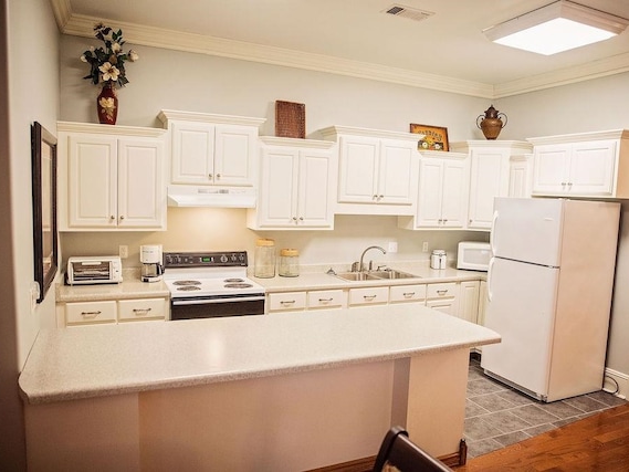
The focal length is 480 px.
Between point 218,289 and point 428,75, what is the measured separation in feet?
9.80

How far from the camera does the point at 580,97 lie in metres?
4.35

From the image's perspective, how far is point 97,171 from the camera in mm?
3456

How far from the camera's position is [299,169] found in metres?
4.05

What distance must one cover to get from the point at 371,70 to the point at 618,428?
359cm

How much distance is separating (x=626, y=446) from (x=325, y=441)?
7.17 feet

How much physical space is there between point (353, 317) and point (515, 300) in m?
1.99

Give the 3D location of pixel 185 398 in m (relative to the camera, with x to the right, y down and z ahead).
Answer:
(-0.57, 0.72, 2.11)

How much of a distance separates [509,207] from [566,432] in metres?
1.79

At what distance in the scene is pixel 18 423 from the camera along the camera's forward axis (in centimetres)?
181

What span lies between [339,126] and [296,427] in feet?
8.56

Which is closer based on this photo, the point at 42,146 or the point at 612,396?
the point at 42,146

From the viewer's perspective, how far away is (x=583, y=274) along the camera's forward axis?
12.5 ft

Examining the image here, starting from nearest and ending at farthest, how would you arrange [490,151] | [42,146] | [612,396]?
[42,146] < [612,396] < [490,151]

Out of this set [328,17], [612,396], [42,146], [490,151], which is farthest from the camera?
[490,151]

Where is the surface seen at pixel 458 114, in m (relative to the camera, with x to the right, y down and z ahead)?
(1.55, -1.31, 5.10)

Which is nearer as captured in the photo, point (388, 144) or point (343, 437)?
point (343, 437)

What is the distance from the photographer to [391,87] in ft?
15.5

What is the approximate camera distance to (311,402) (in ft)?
7.86

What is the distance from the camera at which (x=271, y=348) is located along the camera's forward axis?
83.9 inches

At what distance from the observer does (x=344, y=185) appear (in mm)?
4242

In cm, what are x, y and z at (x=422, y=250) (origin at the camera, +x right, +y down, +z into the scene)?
(116, 15, 509)

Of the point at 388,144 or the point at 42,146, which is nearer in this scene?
the point at 42,146
